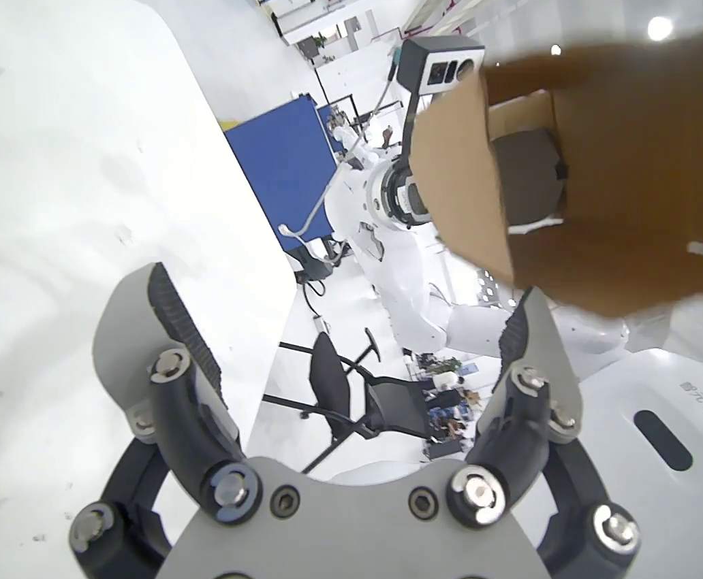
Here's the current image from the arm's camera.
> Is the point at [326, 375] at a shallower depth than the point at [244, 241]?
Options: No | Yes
No
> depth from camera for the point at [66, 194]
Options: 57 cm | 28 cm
28 cm
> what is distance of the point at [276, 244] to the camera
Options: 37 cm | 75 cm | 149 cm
75 cm
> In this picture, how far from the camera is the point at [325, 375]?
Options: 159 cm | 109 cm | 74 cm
159 cm
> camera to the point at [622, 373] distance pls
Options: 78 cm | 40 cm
40 cm
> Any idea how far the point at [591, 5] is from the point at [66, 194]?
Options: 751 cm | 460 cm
751 cm
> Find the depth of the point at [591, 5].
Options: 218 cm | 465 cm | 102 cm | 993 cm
465 cm
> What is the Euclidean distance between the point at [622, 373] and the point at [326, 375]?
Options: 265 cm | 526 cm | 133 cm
133 cm
